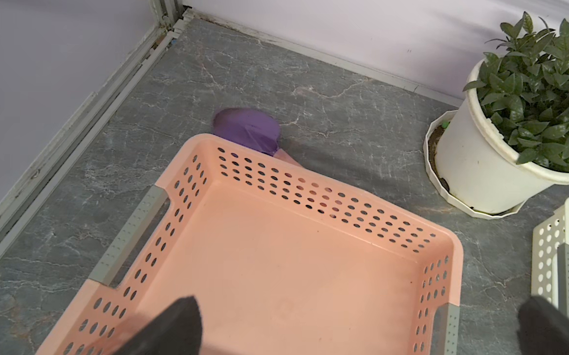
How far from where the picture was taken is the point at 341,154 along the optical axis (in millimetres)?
454

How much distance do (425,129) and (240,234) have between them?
0.997 ft

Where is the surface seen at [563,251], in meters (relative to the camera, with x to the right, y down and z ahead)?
(0.302, 0.078, 0.317)

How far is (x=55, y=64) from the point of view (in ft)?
1.464

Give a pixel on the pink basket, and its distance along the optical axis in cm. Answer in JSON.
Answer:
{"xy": [315, 180], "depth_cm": 35.0}

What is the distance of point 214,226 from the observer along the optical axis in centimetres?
40.3

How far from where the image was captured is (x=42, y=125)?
0.466 metres

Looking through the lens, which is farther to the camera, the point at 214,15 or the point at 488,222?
the point at 214,15

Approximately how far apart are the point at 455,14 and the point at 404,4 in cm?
7.5

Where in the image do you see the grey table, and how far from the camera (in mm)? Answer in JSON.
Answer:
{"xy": [336, 125], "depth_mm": 474}

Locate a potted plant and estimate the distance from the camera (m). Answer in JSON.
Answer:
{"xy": [538, 104], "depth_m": 0.316}

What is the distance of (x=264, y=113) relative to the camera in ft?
1.558

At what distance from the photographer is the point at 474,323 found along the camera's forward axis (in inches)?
14.47

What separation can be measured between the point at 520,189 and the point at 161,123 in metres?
0.451

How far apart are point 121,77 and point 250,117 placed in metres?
0.210

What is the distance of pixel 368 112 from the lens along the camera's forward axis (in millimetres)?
486

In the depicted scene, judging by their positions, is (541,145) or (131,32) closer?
(541,145)

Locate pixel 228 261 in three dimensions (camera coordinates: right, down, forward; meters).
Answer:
(-0.054, 0.081, 0.388)

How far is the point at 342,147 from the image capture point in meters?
0.458

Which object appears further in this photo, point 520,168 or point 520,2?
point 520,2
